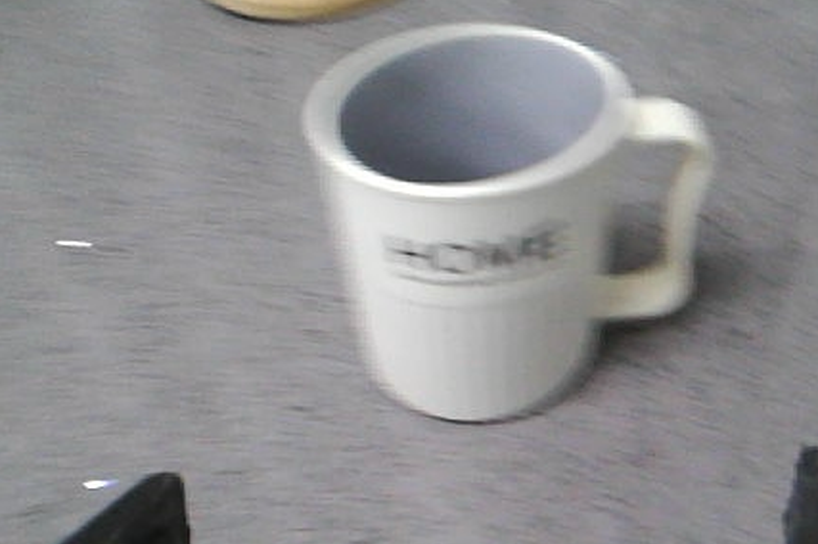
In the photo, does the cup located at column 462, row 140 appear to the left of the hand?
Yes.
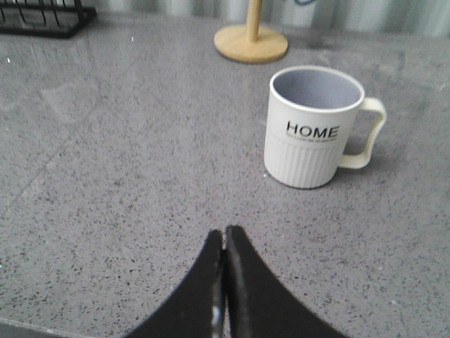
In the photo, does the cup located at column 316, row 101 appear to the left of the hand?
No.
